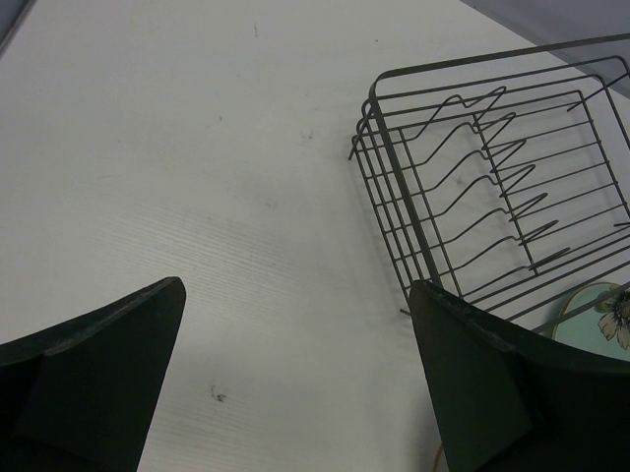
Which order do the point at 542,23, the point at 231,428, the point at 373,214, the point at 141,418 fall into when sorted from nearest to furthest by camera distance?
the point at 141,418
the point at 231,428
the point at 373,214
the point at 542,23

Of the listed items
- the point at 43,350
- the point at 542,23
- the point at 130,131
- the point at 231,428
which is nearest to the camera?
the point at 43,350

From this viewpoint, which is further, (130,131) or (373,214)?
(373,214)

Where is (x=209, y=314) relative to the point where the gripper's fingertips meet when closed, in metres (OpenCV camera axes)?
(-0.088, 0.049, 0.204)

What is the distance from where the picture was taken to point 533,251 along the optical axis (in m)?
0.467

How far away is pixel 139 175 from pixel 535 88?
1.703 ft

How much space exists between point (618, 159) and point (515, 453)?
2.066ft

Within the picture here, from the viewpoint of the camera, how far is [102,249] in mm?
339

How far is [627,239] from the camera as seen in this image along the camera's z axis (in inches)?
20.32

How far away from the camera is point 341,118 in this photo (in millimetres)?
431

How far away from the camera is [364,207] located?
417 millimetres

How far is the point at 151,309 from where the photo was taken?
0.392ft

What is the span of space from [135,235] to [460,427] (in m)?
0.322

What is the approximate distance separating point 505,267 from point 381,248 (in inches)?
6.28

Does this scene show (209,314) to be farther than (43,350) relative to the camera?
Yes

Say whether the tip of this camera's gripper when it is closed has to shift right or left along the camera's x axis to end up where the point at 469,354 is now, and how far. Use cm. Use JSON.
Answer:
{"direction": "right", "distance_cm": 4.5}

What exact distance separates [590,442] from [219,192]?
1.163ft

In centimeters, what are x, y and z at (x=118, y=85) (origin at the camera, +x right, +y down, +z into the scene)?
(-18.7, -15.3, 37.0)

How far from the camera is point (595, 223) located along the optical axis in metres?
0.505

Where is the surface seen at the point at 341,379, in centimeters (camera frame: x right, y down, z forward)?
(3.0, 13.4, 37.5)

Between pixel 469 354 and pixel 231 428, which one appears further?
pixel 231 428

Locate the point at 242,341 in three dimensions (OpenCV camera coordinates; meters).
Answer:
(-0.063, 0.092, 0.357)

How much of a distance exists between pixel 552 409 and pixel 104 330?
95mm

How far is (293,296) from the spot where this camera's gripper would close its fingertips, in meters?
0.232

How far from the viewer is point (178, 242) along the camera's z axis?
35.8 centimetres

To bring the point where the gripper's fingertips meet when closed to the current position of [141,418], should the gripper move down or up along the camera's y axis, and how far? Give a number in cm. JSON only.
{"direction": "down", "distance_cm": 3.6}

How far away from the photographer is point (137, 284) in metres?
0.341
